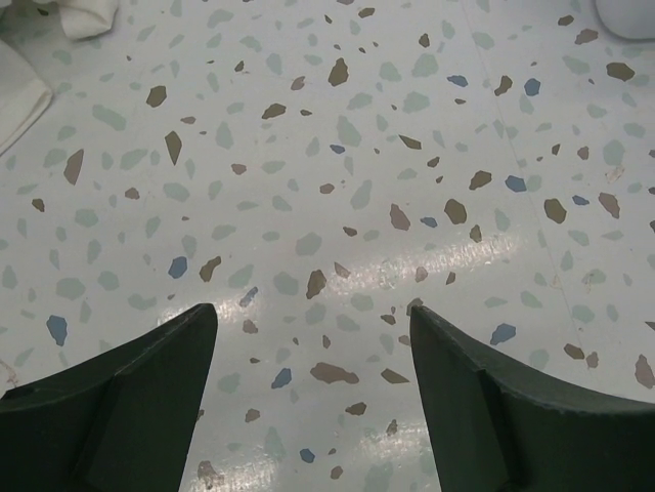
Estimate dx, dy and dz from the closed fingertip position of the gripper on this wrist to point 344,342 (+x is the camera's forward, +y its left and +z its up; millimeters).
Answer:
(114, -15, -37)

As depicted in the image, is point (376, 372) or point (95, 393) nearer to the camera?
point (95, 393)

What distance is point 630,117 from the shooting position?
297 millimetres

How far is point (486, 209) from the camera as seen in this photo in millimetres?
282

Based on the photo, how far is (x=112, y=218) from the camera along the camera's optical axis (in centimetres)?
28.1

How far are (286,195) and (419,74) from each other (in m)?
0.140

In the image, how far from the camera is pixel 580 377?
257 millimetres

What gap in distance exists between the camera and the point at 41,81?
29.7 centimetres

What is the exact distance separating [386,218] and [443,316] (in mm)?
77

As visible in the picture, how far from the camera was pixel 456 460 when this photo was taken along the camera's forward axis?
9.5 centimetres

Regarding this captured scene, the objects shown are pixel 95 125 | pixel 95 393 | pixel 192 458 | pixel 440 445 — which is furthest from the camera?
pixel 95 125

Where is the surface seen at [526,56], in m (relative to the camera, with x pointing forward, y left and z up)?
(0.308, -0.150, 0.150)

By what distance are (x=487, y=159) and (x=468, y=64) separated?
8.0 centimetres

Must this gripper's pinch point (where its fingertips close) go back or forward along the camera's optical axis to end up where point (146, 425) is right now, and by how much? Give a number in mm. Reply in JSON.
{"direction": "back", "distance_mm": 57}

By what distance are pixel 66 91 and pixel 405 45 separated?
26.5 centimetres

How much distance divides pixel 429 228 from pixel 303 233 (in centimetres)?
8.8

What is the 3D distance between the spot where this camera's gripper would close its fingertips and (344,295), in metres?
0.122

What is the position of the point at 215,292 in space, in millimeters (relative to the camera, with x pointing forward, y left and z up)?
(270, 80, -29)

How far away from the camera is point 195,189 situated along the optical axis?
28.6 cm

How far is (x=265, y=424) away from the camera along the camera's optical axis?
25.2cm

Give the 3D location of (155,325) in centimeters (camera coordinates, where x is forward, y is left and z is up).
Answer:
(26.5, 12.0, -5.1)

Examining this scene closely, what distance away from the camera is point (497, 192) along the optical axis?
284 mm

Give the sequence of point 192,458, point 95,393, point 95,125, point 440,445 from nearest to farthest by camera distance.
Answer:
point 95,393
point 440,445
point 192,458
point 95,125

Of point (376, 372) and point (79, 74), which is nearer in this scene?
point (376, 372)

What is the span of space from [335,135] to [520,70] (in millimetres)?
154

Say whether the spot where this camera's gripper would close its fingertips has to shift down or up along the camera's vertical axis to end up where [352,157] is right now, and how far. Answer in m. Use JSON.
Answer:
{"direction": "up", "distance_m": 0.091}

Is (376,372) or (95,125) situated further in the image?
(95,125)
